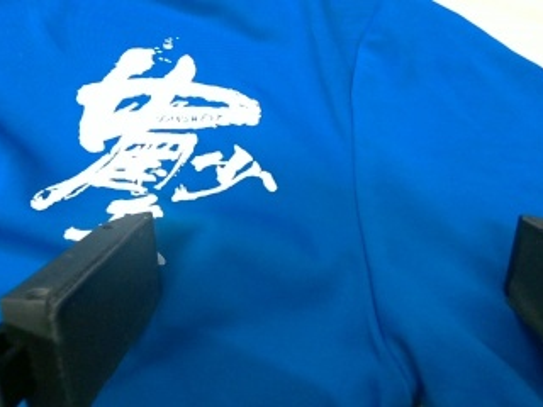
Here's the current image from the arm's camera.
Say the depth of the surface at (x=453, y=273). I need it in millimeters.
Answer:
87
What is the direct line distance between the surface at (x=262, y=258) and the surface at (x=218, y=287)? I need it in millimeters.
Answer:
13
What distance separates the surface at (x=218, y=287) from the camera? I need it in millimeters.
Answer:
91
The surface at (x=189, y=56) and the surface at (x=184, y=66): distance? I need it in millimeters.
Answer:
5
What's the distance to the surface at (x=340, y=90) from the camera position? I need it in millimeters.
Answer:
114
